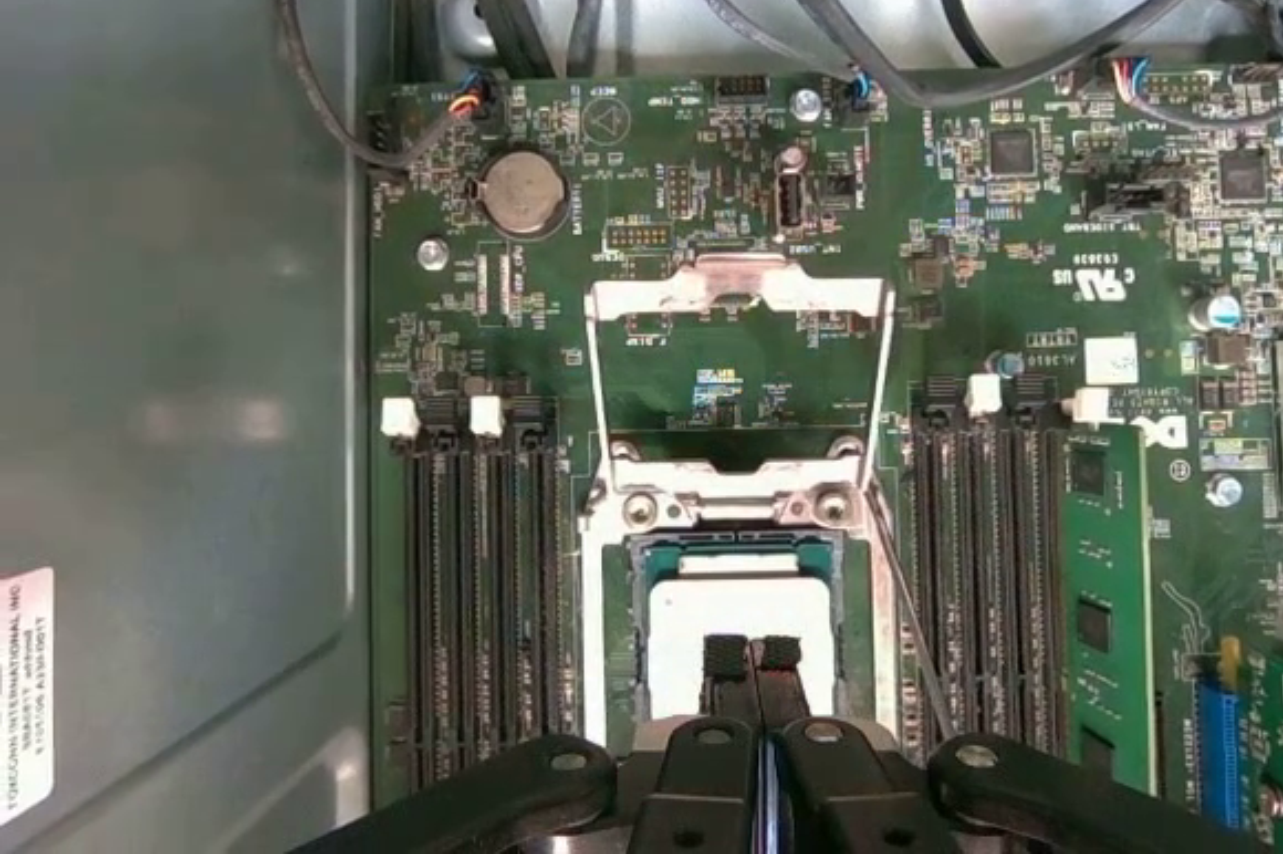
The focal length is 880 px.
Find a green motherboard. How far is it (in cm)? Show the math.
Location: (1093, 273)
Endpoints: (370, 461), (1281, 461)
Apparent size = 1281 − 370 = 911 px
True size ≈ 22.5 cm
Depth = focal length × true size / apparent size = 880 × 22.5 / 911 = 21.7 cm
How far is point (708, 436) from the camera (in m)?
0.22
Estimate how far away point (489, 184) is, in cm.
21.5
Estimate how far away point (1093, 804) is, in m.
0.09
